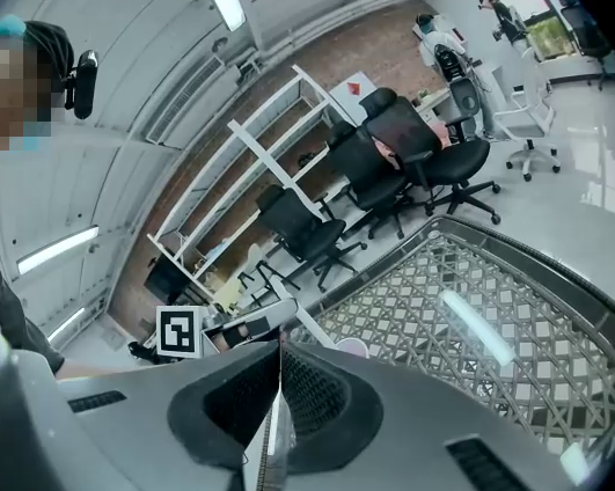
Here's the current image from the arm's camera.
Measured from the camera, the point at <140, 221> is 241.8 cm away.
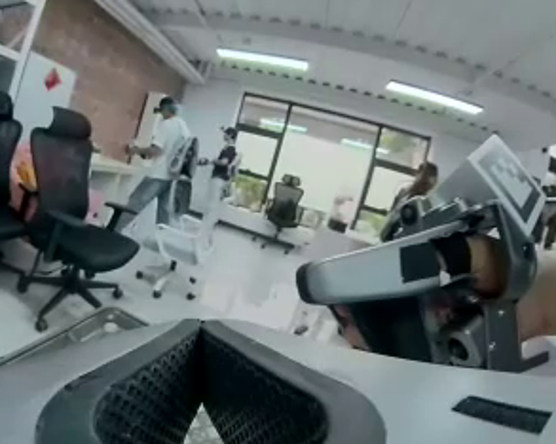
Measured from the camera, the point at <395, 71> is 362.0 cm away.
